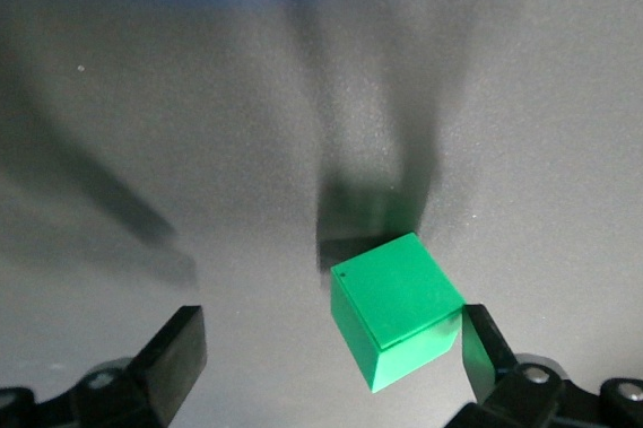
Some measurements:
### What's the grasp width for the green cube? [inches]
1.7 inches or so.

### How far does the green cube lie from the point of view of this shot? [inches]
Maybe 5.7 inches.

